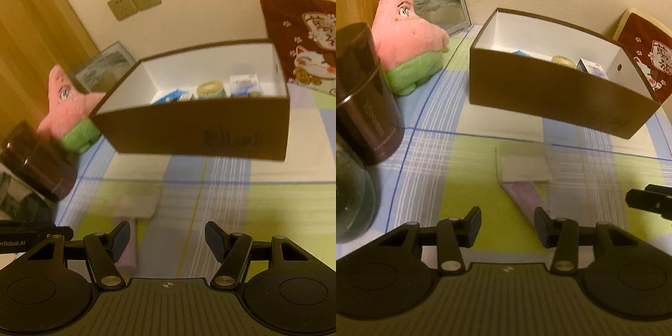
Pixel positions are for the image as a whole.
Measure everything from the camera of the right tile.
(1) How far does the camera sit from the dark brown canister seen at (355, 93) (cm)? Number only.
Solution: 15.0
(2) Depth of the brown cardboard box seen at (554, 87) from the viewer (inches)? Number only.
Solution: 10.7
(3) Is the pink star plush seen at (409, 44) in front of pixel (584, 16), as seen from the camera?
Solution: yep
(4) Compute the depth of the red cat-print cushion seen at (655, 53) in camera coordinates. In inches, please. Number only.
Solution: 13.0
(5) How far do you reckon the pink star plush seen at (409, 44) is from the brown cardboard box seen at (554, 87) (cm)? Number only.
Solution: 24.7
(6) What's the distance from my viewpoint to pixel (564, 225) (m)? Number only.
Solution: 0.093
